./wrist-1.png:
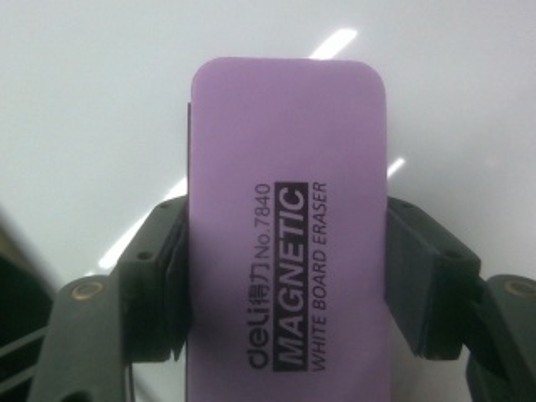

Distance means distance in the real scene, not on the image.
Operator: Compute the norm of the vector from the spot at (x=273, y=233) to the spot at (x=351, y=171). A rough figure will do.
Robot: 1 in
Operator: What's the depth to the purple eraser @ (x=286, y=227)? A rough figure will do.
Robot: 3 in
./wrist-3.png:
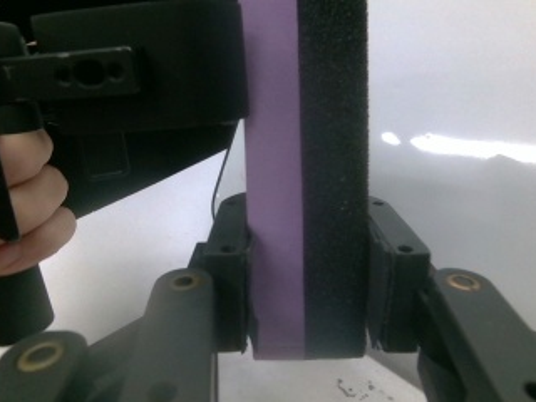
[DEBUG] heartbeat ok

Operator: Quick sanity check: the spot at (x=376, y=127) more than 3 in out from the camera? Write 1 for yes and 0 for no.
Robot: 1
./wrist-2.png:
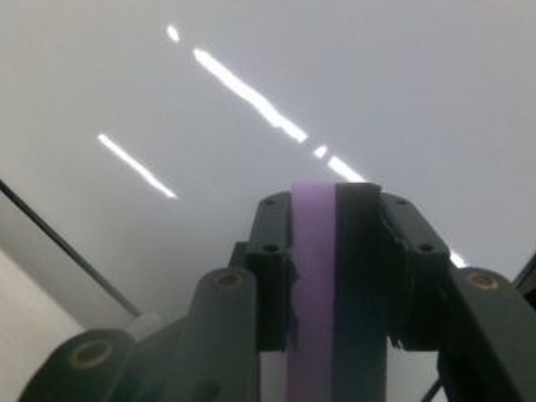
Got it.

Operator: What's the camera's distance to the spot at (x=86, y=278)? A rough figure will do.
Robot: 7 in
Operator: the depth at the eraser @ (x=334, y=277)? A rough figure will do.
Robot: 4 in
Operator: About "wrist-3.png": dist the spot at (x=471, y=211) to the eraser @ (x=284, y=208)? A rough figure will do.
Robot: 5 in
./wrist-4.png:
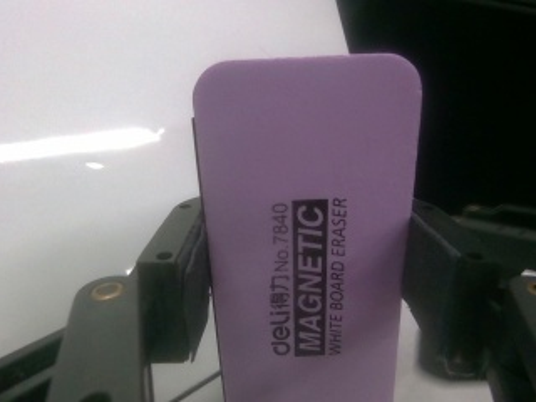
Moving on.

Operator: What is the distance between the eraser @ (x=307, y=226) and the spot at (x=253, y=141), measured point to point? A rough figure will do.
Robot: 1 in
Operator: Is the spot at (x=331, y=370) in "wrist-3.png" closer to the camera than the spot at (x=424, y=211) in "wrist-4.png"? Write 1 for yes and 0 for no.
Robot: 0
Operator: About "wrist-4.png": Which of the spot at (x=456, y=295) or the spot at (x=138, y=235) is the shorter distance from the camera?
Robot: the spot at (x=456, y=295)
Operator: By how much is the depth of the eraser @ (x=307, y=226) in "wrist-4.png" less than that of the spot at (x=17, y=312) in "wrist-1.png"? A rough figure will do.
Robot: 39 in
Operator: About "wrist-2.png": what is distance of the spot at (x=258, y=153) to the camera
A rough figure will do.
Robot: 6 in
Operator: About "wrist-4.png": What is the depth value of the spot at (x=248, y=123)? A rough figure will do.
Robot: 3 in
